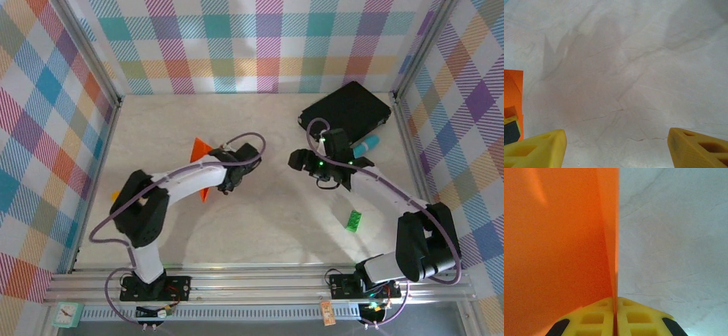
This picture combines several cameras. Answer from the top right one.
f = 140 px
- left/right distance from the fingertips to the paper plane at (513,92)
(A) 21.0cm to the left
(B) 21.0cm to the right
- A
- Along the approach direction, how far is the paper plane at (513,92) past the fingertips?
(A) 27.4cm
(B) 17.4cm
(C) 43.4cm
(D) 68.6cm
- B
